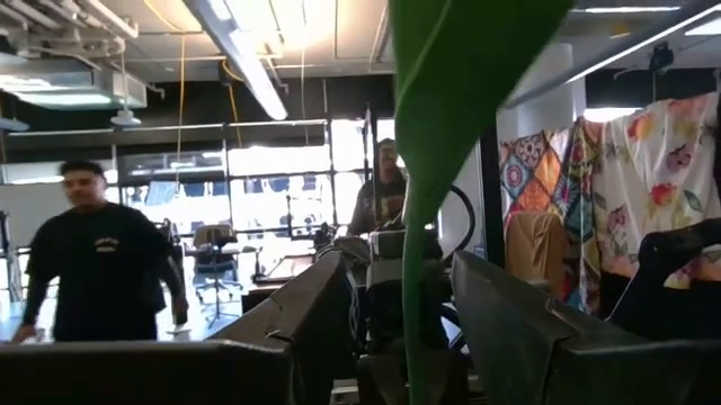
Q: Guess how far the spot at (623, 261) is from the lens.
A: about 92.6 inches
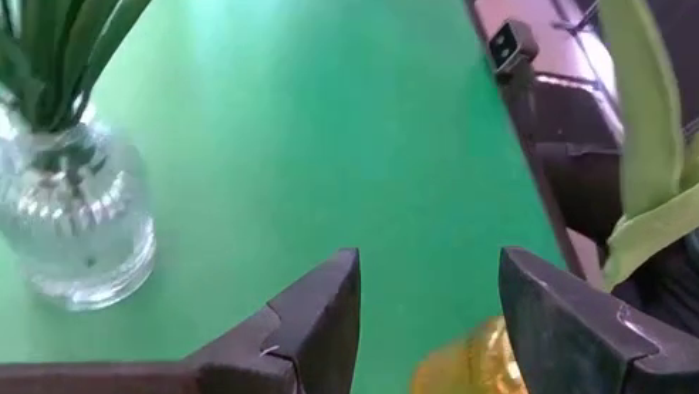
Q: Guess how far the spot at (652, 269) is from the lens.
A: about 31.5 inches
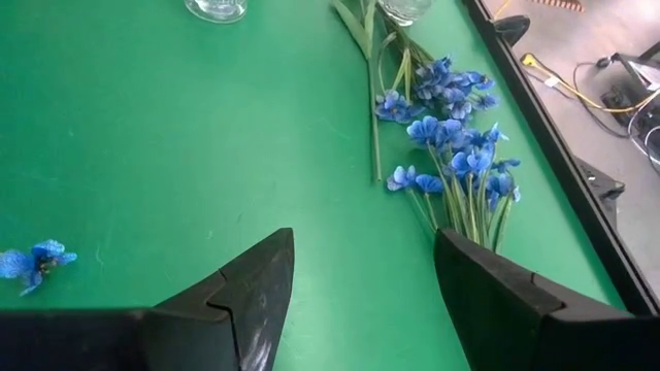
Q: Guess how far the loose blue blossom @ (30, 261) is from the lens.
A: about 7.7 inches
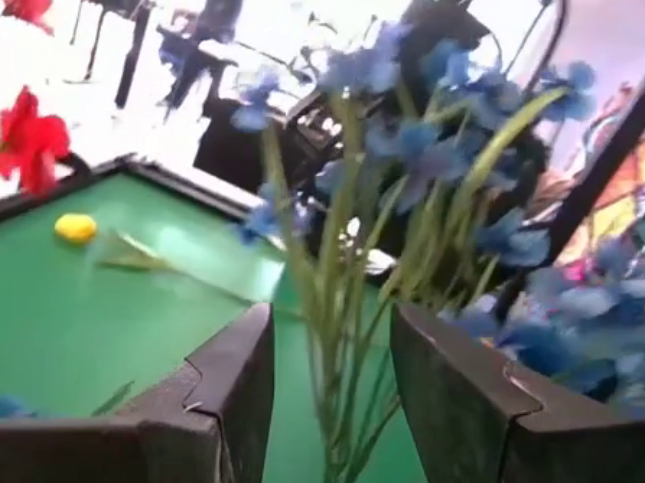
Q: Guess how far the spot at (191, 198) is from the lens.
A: about 32.4 inches
